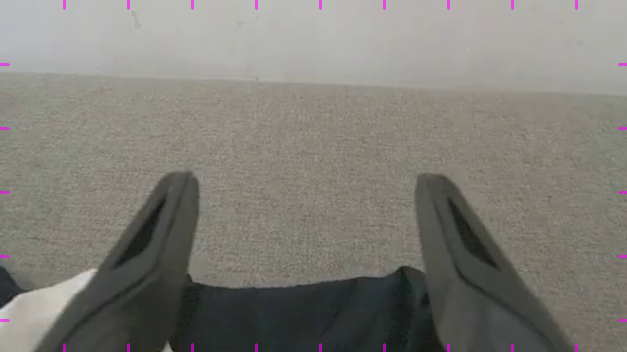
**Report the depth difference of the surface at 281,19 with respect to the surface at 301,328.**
0.273 m.

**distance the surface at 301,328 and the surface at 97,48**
0.435 m.

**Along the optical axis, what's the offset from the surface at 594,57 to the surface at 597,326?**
-0.254 m.

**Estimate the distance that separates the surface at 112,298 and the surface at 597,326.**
0.259 m.

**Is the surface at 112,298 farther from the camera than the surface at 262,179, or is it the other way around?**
The surface at 262,179.

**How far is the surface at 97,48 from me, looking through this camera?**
0.582 m.

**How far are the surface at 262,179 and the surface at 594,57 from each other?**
0.364 m.

